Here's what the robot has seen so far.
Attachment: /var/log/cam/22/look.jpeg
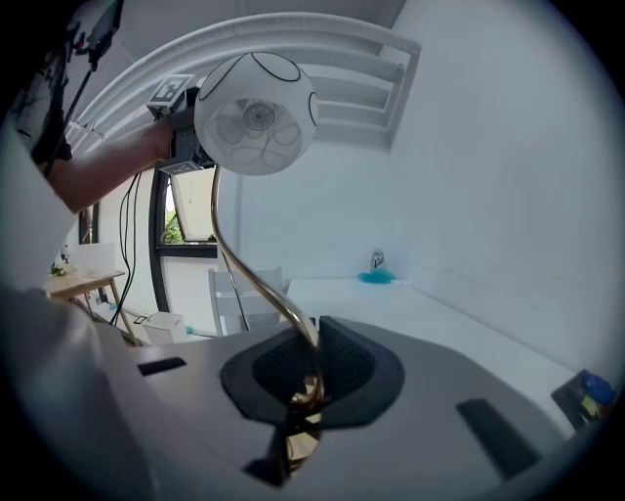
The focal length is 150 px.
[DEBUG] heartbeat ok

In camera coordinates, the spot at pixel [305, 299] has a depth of 55 centimeters.
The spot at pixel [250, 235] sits 78 centimeters from the camera.
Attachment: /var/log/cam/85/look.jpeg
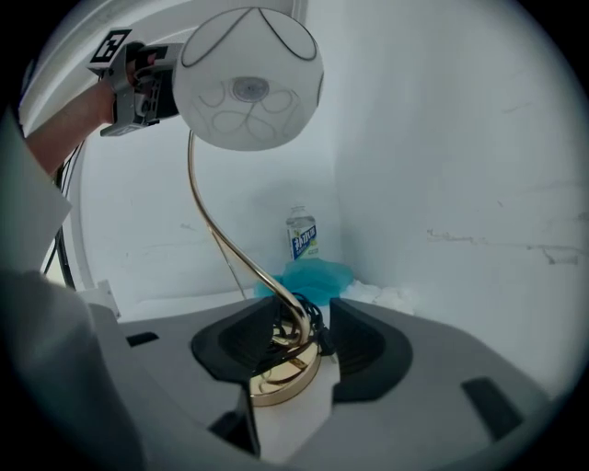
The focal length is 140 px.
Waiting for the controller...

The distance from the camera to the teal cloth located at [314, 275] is 25 centimeters.
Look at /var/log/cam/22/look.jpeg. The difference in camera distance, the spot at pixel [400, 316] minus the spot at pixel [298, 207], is -39 centimeters.
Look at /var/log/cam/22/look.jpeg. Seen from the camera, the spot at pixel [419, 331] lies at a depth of 31 centimeters.
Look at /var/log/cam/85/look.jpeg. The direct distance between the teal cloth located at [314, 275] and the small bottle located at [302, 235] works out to 9 centimeters.
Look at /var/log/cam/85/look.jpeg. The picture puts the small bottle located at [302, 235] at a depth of 29 centimeters.
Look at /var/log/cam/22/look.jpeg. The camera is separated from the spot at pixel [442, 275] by 47 centimeters.
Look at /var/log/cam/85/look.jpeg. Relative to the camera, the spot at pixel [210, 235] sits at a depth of 29 centimeters.
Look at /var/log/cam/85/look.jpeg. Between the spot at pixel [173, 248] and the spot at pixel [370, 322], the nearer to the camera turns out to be the spot at pixel [370, 322].
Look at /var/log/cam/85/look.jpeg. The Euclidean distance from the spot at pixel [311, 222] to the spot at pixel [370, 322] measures 24 centimeters.
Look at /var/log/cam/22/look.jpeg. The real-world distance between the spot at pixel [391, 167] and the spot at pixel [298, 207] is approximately 63 centimeters.
